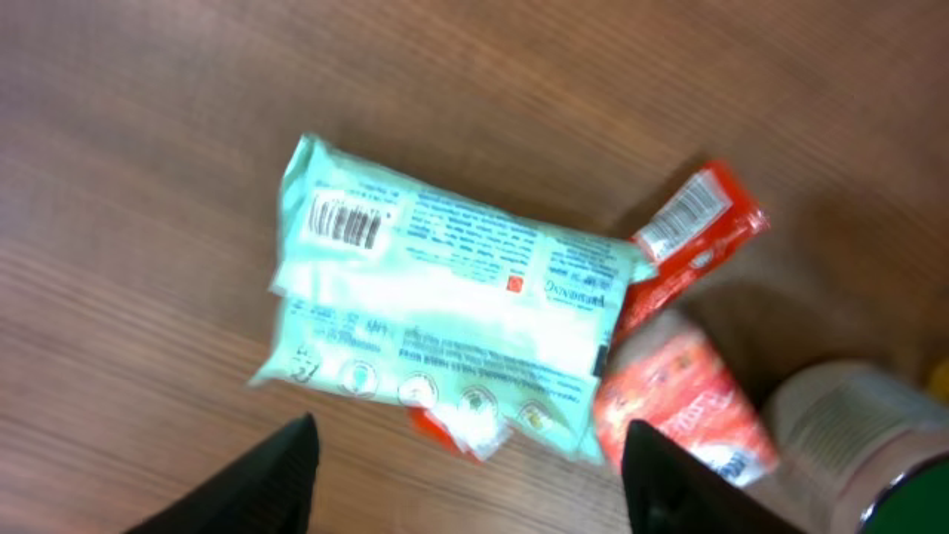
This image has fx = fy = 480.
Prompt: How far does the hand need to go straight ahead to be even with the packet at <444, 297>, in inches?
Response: 2.5

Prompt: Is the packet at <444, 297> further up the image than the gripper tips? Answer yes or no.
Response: yes

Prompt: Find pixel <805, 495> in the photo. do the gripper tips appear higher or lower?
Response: higher

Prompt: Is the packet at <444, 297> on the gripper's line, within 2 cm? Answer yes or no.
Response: yes

